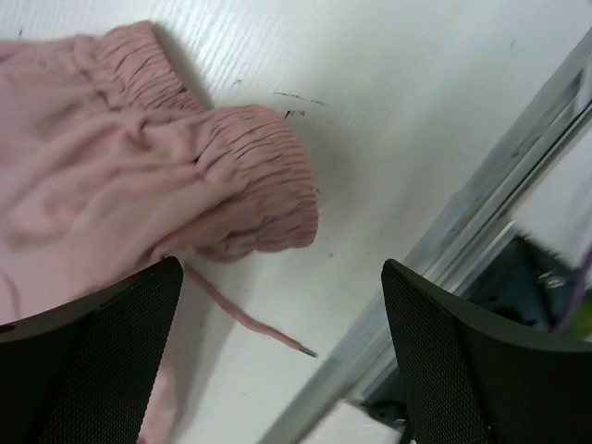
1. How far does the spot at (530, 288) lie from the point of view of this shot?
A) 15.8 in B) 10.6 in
B
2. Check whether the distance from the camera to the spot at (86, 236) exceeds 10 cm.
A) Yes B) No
A
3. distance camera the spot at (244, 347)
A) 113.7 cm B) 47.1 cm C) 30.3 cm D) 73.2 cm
C
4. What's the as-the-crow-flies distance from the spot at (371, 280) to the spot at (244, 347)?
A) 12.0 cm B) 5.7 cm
A
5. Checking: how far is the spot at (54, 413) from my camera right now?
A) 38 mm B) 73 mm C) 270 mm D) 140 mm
B
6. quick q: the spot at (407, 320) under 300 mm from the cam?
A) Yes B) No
A
